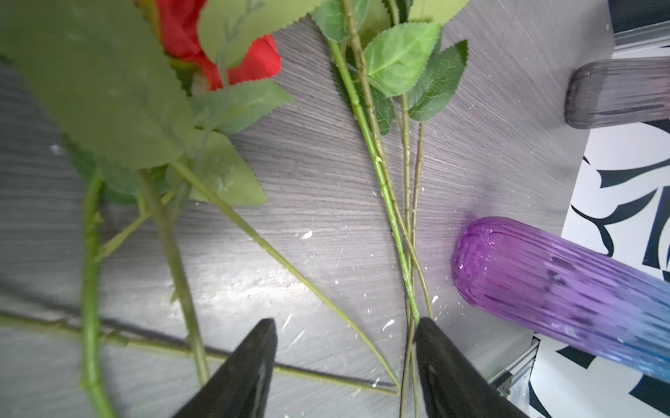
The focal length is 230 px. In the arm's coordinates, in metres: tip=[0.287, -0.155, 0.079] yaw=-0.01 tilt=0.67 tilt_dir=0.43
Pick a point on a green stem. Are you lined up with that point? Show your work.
Green stem: at (91, 382)
Where the gripper would land, going straight down: (278, 267)
Gap right in the picture ≈ -0.088 m
Gap up in the picture ≈ -0.026 m
Picture right, in the arm's axes = (cos(yaw), sin(yaw)) = (cos(-0.01), sin(-0.01)) = (1.000, -0.010)
Picture up, in the arm's axes = (-sin(yaw), cos(yaw)) = (0.010, 1.000)
Move = gap right × picture right + gap up × picture up = -0.088 × (1.000, -0.010) + (-0.026) × (0.010, 1.000) = (-0.088, -0.025) m
New position = tip + move = (0.287, -0.155) + (-0.088, -0.025) = (0.199, -0.180) m
Distance to move = √((-0.088)² + (-0.025)²) = 0.091 m
Lined up (within 0.02 m)? 0.091 ≥ 0.02, so no
